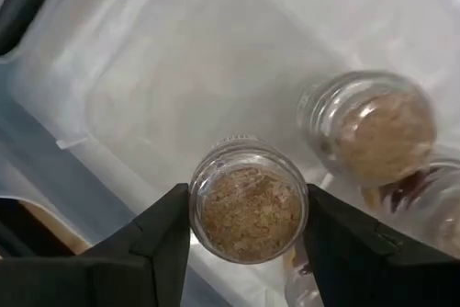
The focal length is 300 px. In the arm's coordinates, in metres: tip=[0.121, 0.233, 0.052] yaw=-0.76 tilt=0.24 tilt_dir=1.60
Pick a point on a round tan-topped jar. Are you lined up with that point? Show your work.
Round tan-topped jar: at (246, 211)
Going straight down, the gripper lands at: (246, 196)
Offset right in the picture: about 0.001 m
Offset up in the picture: about 0.003 m
Picture right, in the arm's axes = (cos(yaw), sin(yaw)) = (cos(-0.76), sin(-0.76)) = (0.725, -0.689)
Picture up, in the arm's axes = (-sin(yaw), cos(yaw)) = (0.689, 0.725)
Move = offset right * picture right + offset up * picture up = 0.001 * (0.725, -0.689) + 0.003 * (0.689, 0.725) = (0.003, 0.001) m
Target = tip + move = (0.121, 0.233) + (0.003, 0.001) = (0.124, 0.234) m
Length of the move = sqrt(0.003^2 + 0.001^2) = 0.003 m
Lined up (within 0.02 m)? 0.003 < 0.02, so yes
